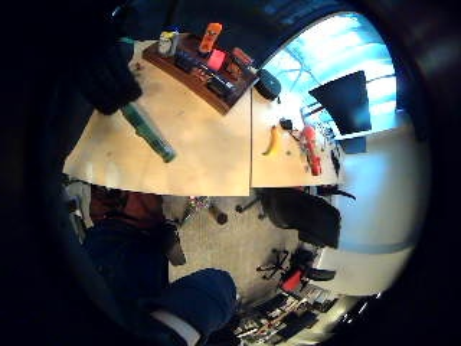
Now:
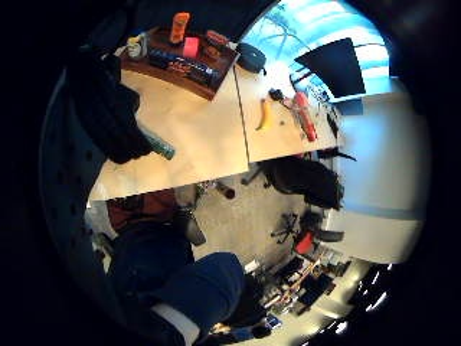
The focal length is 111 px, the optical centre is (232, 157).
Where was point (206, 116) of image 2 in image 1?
[216, 129]
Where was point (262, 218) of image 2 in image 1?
[251, 250]
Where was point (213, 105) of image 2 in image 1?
[225, 121]
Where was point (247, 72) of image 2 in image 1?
[262, 98]
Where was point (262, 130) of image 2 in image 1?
[269, 156]
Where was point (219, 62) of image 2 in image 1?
[239, 81]
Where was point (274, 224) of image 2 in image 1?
[262, 258]
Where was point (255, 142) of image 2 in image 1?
[260, 166]
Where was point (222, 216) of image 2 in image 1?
[209, 241]
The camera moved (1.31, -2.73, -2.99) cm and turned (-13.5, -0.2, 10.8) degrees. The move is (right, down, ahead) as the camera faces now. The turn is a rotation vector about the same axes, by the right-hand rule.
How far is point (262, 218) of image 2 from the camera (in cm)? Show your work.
Same point in image 1: (251, 250)
Lens distortion: too large to triangulate
Depth by eye ≈ 140.6 cm
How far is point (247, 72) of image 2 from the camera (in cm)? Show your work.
Same point in image 1: (262, 98)
Lens distortion: too large to triangulate
Depth by eye ≈ 48.9 cm
